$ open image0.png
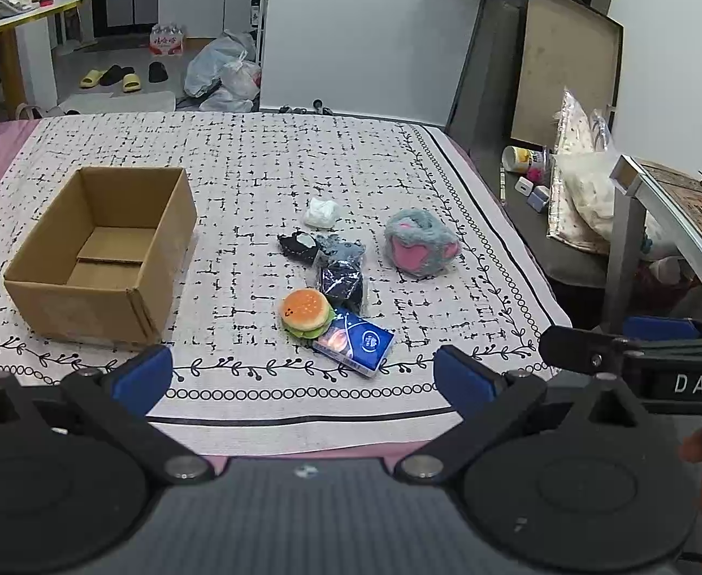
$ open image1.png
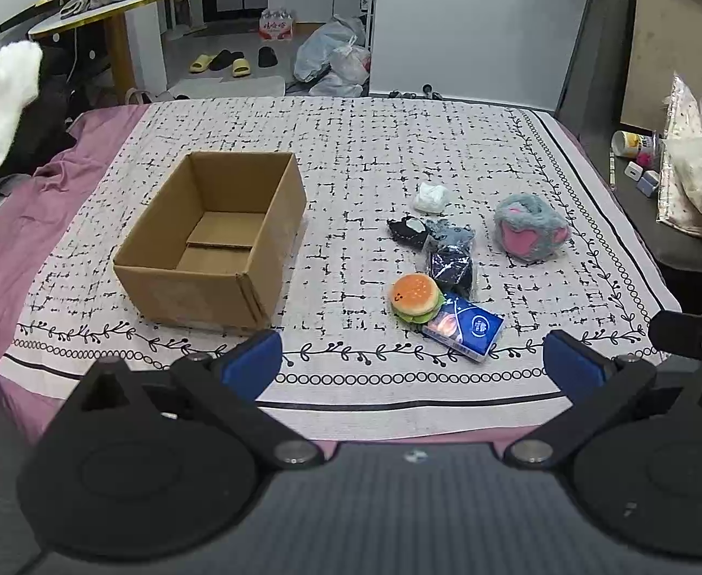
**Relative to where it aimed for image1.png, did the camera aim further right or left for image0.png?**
Right.

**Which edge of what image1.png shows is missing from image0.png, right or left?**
Left.

